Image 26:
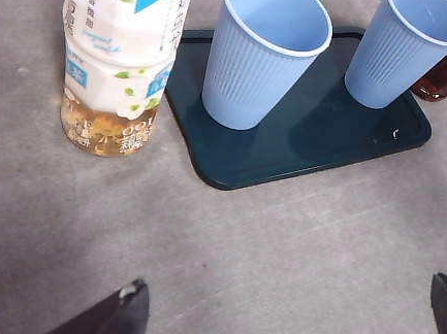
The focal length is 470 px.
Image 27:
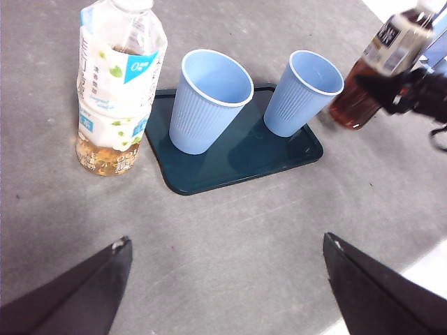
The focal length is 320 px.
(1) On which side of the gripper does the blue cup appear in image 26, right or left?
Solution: right
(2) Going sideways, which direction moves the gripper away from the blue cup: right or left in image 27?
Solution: left
